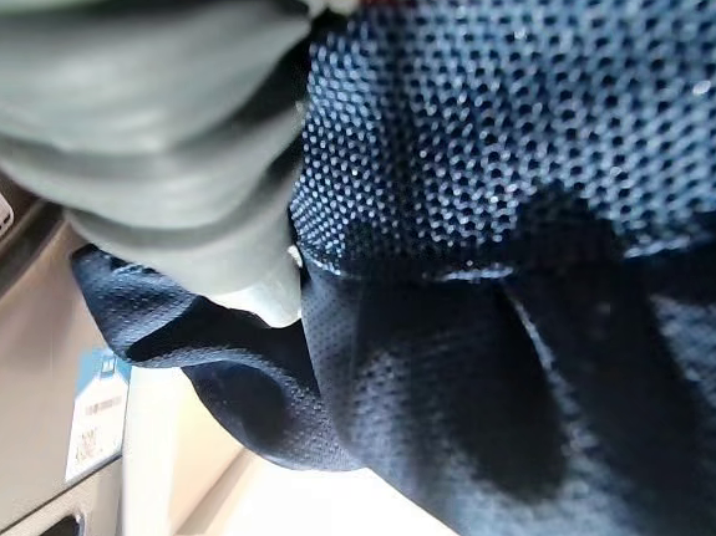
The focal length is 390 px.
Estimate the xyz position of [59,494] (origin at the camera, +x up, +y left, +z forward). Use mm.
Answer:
(-122, 161, 200)

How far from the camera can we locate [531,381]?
0.060m

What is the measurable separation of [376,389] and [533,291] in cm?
3.1

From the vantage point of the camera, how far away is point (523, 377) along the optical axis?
60mm

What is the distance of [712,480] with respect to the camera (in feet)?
0.158

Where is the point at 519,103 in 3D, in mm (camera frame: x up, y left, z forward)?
(22, -22, 56)

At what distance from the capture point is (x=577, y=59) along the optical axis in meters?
0.053

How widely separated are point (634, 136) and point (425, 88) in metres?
0.028

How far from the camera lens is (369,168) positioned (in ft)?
0.216

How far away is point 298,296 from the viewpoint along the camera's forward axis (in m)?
0.090

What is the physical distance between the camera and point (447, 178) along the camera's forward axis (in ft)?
0.207

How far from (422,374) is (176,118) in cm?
5.0

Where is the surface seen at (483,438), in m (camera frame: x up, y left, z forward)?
(-0.027, -0.020, 0.060)

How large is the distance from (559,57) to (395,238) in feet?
0.107

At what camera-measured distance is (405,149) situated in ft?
0.207

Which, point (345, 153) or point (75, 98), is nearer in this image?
point (75, 98)

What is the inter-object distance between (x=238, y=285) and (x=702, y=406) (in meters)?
0.074

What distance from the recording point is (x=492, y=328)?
0.063 metres

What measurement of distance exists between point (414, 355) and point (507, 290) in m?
0.018

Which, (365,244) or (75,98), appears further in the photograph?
(365,244)
